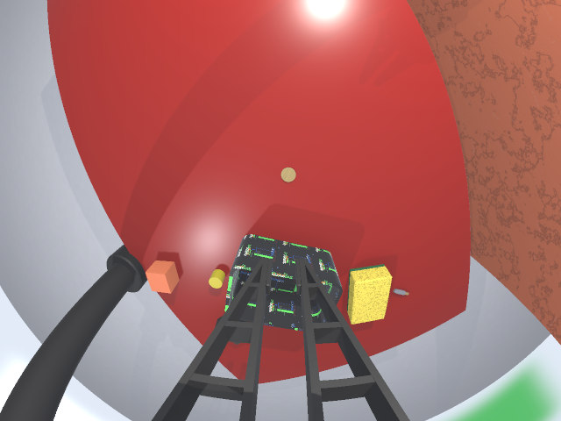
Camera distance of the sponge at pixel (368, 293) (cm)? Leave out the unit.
34.1

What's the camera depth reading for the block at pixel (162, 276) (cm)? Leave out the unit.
33.8

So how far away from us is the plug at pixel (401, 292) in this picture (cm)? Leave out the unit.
38.0

